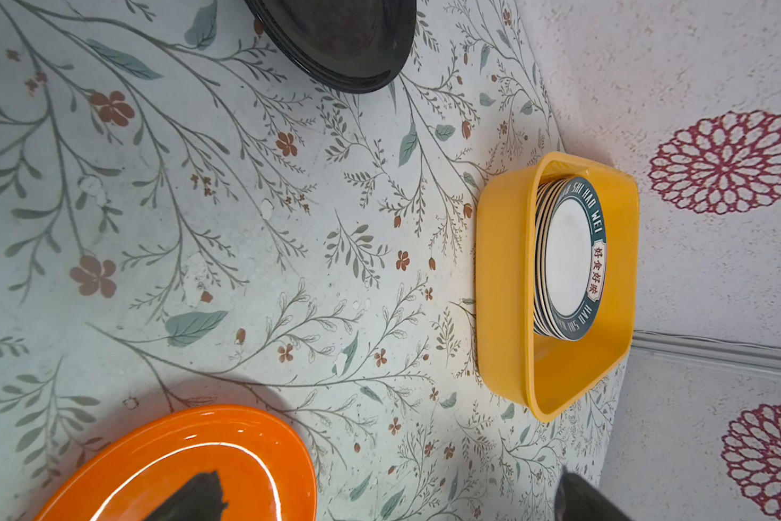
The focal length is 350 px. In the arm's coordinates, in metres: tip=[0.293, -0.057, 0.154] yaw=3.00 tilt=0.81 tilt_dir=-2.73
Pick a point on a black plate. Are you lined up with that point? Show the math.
Black plate: pixel (337, 23)
Spot straight below the gripper: (206, 369)
Gap right in the picture ≈ 0.087 m
Gap up in the picture ≈ 0.209 m
Picture right, in the arm's axes = (cos(yaw), sin(yaw)) = (cos(3.00), sin(3.00)) = (-0.990, 0.141)
Picture up, in the arm's axes = (-sin(yaw), cos(yaw)) = (-0.141, -0.990)
Move = gap right × picture right + gap up × picture up = 0.087 × (-0.990, 0.141) + 0.209 × (-0.141, -0.990) = (-0.116, -0.195) m
New position = tip + move = (0.293, -0.057) + (-0.116, -0.195) = (0.177, -0.252) m
Length of the move = √((-0.116)² + (-0.195)²) = 0.227 m
Lined up (within 0.02 m)? 0.227 ≥ 0.02, so no
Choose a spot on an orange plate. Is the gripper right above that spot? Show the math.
Orange plate: pixel (249, 486)
Spot straight below the gripper: (206, 369)
Gap right in the picture ≈ 0.020 m
Gap up in the picture ≈ -0.072 m
Picture right, in the arm's axes = (cos(yaw), sin(yaw)) = (cos(3.00), sin(3.00)) = (-0.990, 0.141)
Picture up, in the arm's axes = (-sin(yaw), cos(yaw)) = (-0.141, -0.990)
Move = gap right × picture right + gap up × picture up = 0.020 × (-0.990, 0.141) + (-0.072) × (-0.141, -0.990) = (-0.010, 0.074) m
New position = tip + move = (0.293, -0.057) + (-0.010, 0.074) = (0.283, 0.017) m
Length of the move = √((-0.010)² + 0.074²) = 0.075 m
Lined up (within 0.02 m)? 0.075 ≥ 0.02, so no
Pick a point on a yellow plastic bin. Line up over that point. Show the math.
Yellow plastic bin: pixel (503, 282)
Spot straight below the gripper: (206, 369)
Gap right in the picture ≈ 0.251 m
Gap up in the picture ≈ 0.039 m
Picture right, in the arm's axes = (cos(yaw), sin(yaw)) = (cos(3.00), sin(3.00)) = (-0.990, 0.141)
Picture up, in the arm's axes = (-sin(yaw), cos(yaw)) = (-0.141, -0.990)
Move = gap right × picture right + gap up × picture up = 0.251 × (-0.990, 0.141) + 0.039 × (-0.141, -0.990) = (-0.254, -0.003) m
New position = tip + move = (0.293, -0.057) + (-0.254, -0.003) = (0.039, -0.060) m
Length of the move = √((-0.254)² + (-0.003)²) = 0.254 m
Lined up before moving (within 0.02 m)? 0.254 ≥ 0.02, so no
